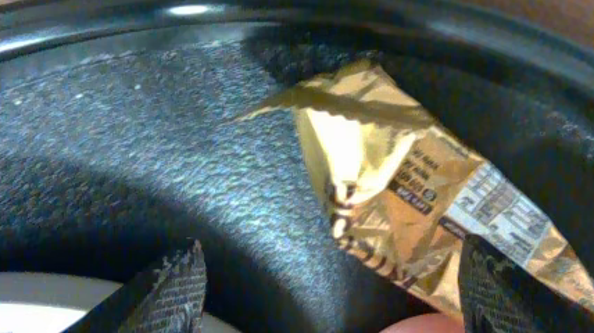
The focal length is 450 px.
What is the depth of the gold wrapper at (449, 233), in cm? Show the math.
Actual size ≈ 3.8 cm
Edge pixels: (403, 286), (500, 175)
Size in pixels = √((500 - 403)² + (286 - 175)²) = 147 px
Distance = focal length · actual size / size in pixels = 450 · 3.8 / 147 = 11.6 cm
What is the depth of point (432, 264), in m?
0.12
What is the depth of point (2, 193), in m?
0.11
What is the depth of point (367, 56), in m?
0.11
